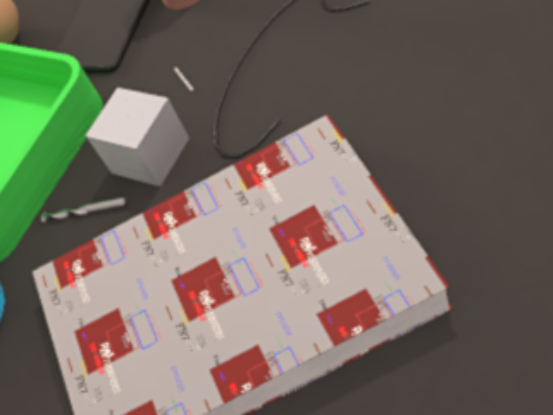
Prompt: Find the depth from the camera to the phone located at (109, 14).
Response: Approx. 0.770 m.

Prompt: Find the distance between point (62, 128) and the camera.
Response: Approx. 0.669 m.

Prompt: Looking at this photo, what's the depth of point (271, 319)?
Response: Approx. 0.521 m.

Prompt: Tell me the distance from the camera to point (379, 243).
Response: Approx. 0.532 m.

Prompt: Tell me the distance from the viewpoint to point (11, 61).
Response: Approx. 0.733 m.

